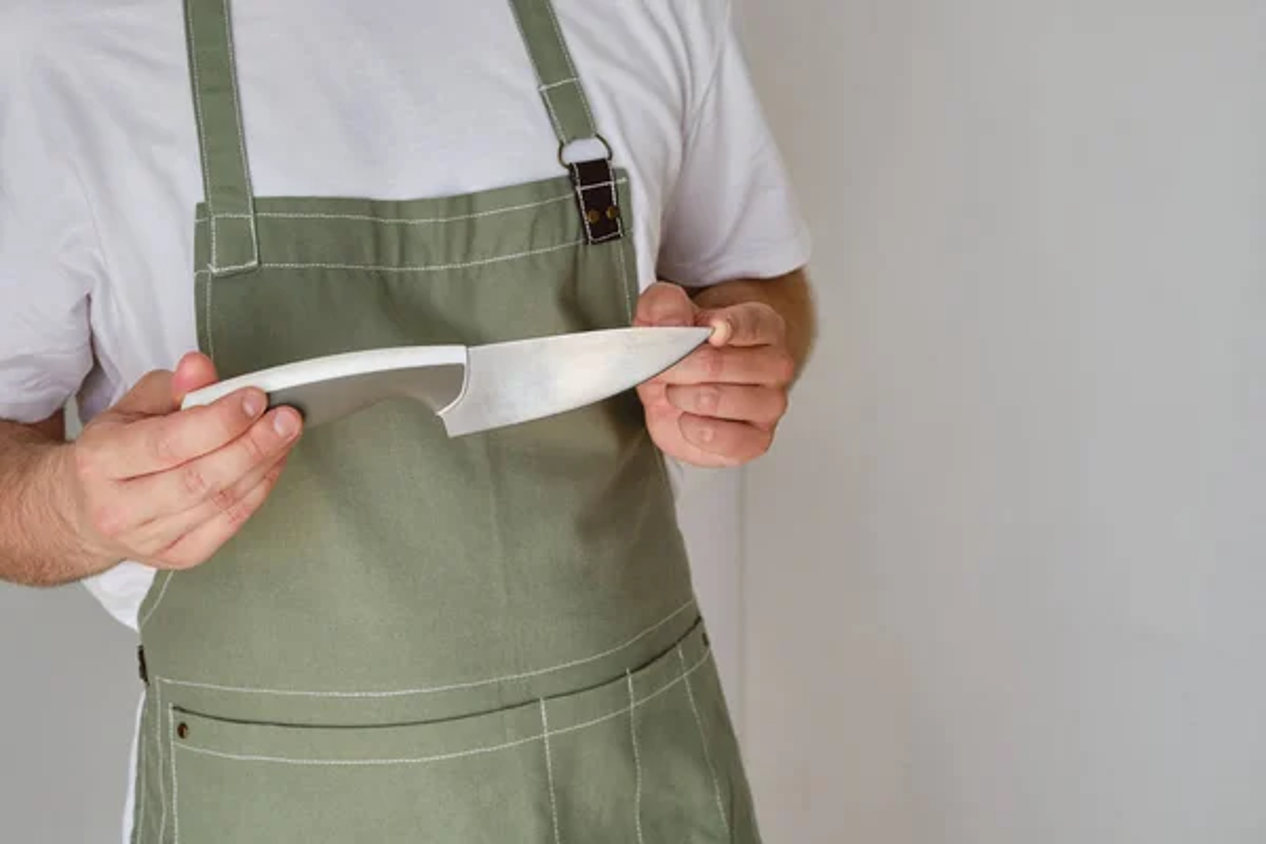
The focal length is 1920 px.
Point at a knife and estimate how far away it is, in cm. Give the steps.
Position in the image: (473, 378)
Edge pixels: (182, 404), (710, 332)
Apparent span = sqrt((710 - 182)^2 + (404 - 332)^2) = 533 px
Real span ≈ 31.0 cm
Depth = focal length * real span / apparent span = 1920 * 31.0 / 533 = 111.7 cm
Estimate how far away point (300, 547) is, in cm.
124.9
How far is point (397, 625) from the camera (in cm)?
126.3
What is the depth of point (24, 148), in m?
1.212
